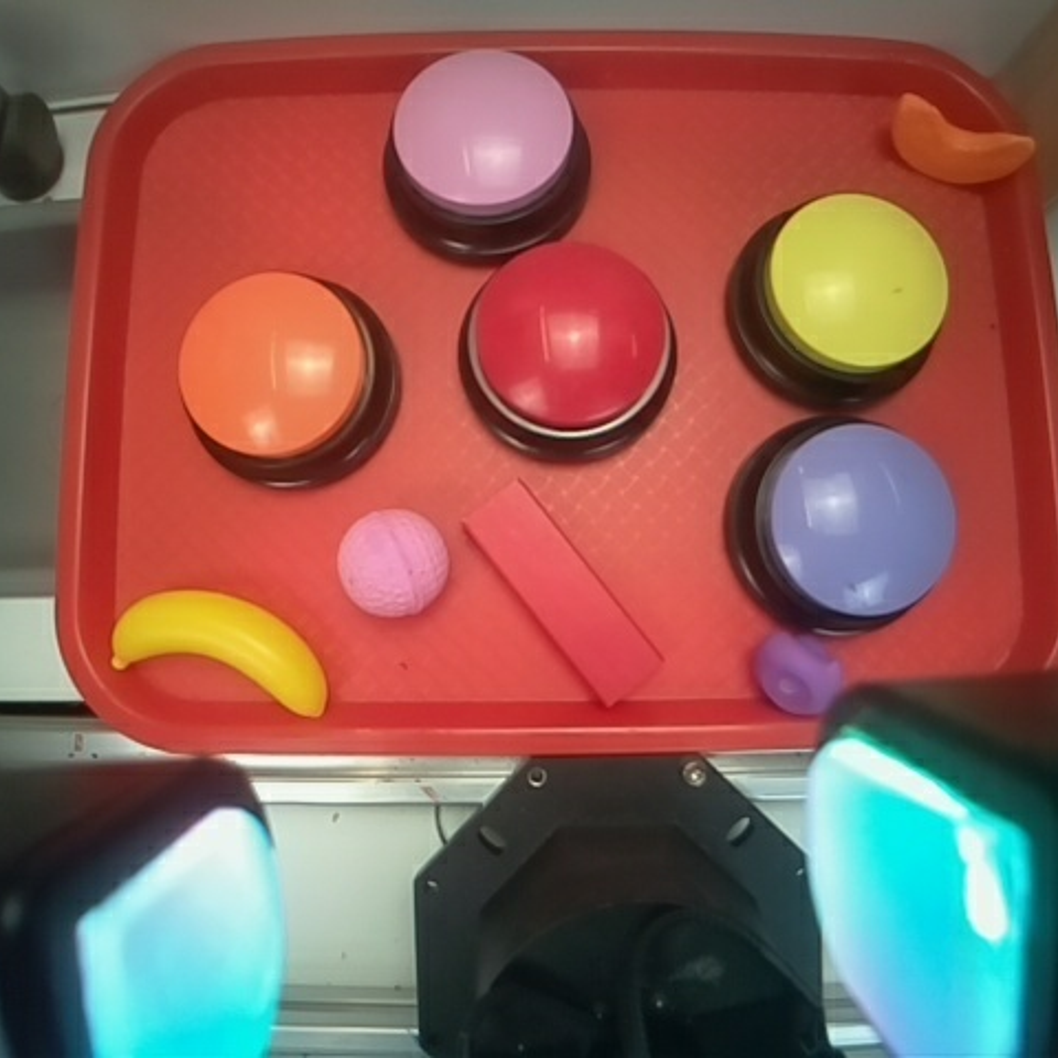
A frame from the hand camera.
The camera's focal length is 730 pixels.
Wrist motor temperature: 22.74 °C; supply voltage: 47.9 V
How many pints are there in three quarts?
There are six pints in three quarts.
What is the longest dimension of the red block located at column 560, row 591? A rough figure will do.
9 cm end to end.
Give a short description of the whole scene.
A red tray holds five round push buttons in different colours, along with a toy banana, a pink ball, a red block and a couple of other small items. The tray sits on a pale surface with metal rails. Parts of a gripper are visible at the bottom of the view.
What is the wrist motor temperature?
The wrist motor temperature is 22.74 °C.
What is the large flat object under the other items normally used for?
Carrying food or other items
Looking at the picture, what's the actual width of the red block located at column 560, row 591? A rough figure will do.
The red block located at column 560, row 591: about 3 cm.
